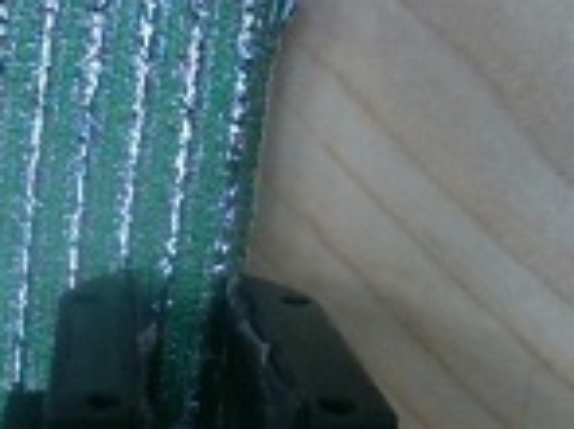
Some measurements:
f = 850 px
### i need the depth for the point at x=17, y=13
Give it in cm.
approx. 9.7 cm

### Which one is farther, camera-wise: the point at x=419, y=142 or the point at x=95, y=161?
the point at x=419, y=142

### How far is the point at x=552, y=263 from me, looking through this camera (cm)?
approx. 12.2 cm

